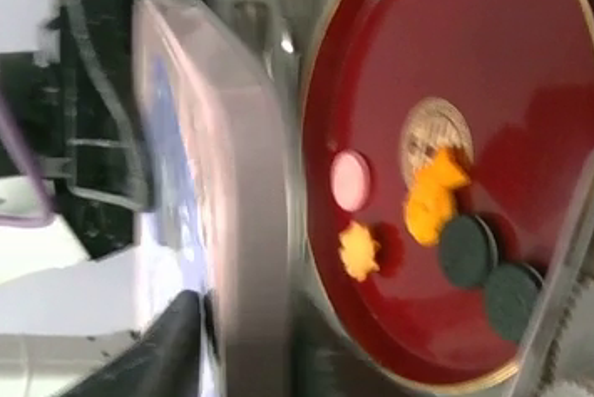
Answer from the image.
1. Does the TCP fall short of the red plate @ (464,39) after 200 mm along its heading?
yes
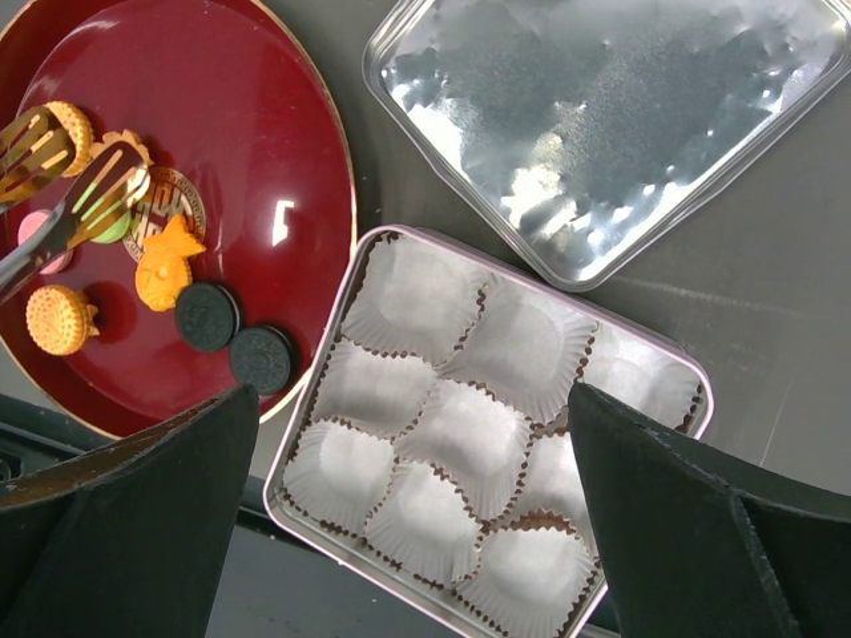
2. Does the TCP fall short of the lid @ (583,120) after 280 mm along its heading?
no
